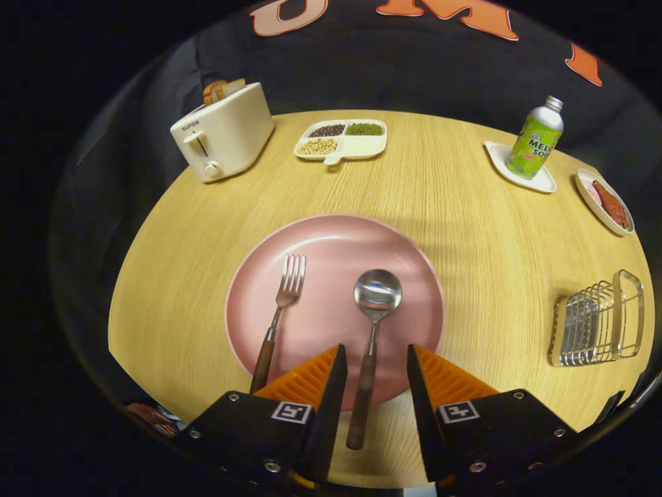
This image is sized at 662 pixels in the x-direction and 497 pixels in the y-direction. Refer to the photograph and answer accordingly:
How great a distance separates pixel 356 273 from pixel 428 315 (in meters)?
0.09

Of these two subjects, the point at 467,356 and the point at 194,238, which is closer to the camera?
the point at 467,356

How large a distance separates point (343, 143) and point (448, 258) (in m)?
0.28

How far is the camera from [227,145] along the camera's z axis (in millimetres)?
305

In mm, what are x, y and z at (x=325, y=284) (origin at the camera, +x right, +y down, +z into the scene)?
(-6, 42, 226)

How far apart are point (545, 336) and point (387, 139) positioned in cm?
43.6

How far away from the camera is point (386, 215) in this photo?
0.27 meters

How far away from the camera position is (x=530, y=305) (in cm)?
16.7

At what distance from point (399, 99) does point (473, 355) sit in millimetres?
673

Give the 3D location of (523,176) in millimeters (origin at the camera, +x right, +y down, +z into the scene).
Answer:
(315, -150, 260)

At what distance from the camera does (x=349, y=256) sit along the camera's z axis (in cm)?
23.6

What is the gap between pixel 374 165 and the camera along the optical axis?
328 mm

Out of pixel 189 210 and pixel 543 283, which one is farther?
pixel 189 210

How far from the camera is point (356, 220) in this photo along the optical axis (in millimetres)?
237

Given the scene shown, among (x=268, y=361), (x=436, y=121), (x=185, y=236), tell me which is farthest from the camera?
(x=436, y=121)

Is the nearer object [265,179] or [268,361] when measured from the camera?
[268,361]

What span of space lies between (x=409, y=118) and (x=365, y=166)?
0.26 m

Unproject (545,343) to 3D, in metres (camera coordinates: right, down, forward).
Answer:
(0.224, 0.119, 0.137)

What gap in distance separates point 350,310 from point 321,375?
0.343 feet

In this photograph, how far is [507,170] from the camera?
0.911ft

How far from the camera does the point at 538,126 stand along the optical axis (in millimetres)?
169

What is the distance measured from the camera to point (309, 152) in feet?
1.15

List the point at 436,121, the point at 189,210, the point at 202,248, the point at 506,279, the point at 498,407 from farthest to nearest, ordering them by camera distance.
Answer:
the point at 436,121 > the point at 189,210 > the point at 202,248 > the point at 506,279 > the point at 498,407
